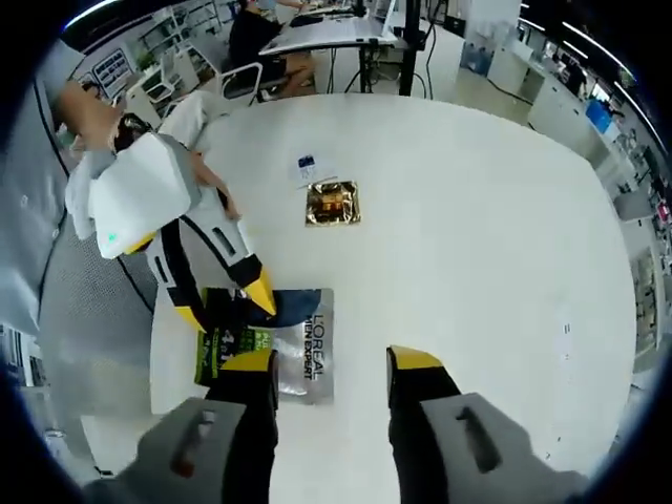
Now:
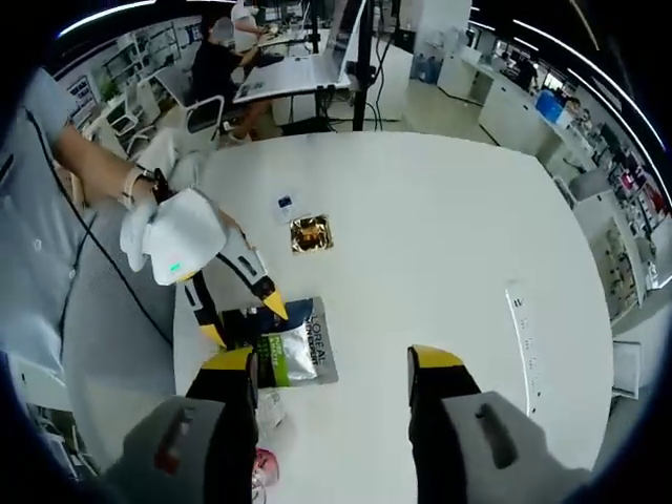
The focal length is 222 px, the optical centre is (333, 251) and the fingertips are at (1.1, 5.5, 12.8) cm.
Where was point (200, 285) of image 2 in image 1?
[173, 258]
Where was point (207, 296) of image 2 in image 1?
[185, 271]
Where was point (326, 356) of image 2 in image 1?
[324, 369]
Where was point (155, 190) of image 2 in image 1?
[116, 138]
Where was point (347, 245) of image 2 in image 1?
[374, 221]
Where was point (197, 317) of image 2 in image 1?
[171, 296]
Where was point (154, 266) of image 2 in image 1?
[97, 233]
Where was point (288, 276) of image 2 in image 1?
[294, 256]
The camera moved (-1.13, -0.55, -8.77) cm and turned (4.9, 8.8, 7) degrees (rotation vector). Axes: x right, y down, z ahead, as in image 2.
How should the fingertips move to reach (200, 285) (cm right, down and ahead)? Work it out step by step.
Match in image 1: (173, 258)
Lens distortion: too large to triangulate
Depth by eye ≈ 22.6 cm
Right of the camera ≈ -15.8 cm
Down from the camera ≈ 4.0 cm
From the fingertips = (right, down, depth) - fingertips = (-15.8, 4.0, 22.6) - (1.1, 5.5, 12.8) = (-16.9, -1.5, 9.8) cm
Between the fingers? no
